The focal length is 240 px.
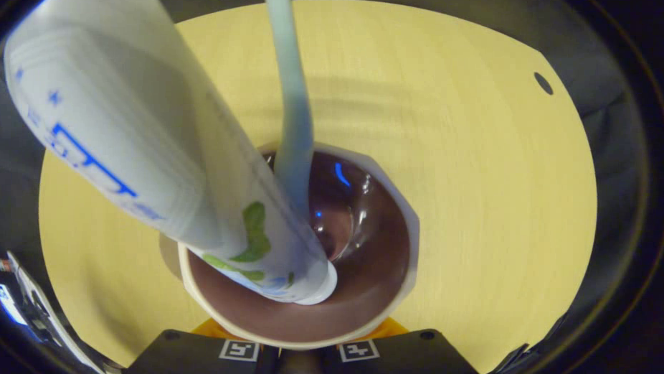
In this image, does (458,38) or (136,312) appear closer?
(136,312)

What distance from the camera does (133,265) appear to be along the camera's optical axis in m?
0.180

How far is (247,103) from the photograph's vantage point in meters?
0.222

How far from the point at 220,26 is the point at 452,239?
0.444 m

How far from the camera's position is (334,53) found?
0.237 m

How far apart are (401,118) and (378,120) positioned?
1.08 inches

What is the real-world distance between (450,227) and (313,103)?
0.202 metres

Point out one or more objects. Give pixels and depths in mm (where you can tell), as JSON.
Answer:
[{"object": "pale green toothbrush", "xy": [287, 100]}, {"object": "white toothpaste tube", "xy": [125, 129]}, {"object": "wooden desktop", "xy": [470, 194], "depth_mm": 219}, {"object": "round coaster", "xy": [168, 255], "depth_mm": 188}, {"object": "cup", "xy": [373, 279]}]

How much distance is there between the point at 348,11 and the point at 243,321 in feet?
1.337

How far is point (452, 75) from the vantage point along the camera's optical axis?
0.242m

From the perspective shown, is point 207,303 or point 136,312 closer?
point 207,303

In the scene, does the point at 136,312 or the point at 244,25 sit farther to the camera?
the point at 244,25

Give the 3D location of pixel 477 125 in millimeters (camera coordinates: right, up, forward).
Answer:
(182, 83, 232)

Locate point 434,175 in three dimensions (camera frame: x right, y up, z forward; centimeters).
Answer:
(10.5, 1.3, 22.0)

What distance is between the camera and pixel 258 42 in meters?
0.236

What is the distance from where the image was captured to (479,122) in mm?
233

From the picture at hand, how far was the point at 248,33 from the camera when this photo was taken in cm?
23.8

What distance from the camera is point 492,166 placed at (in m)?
0.225
